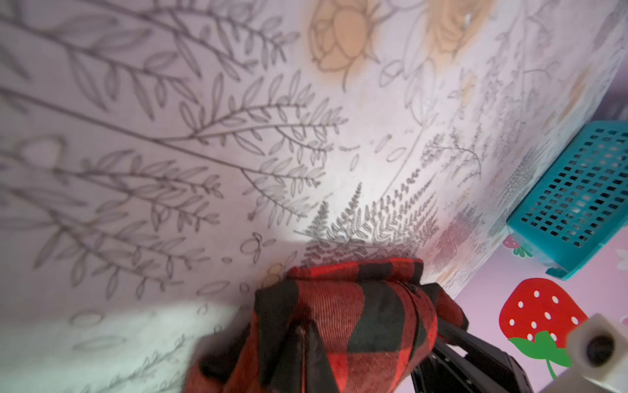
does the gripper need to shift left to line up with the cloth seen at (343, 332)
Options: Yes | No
No
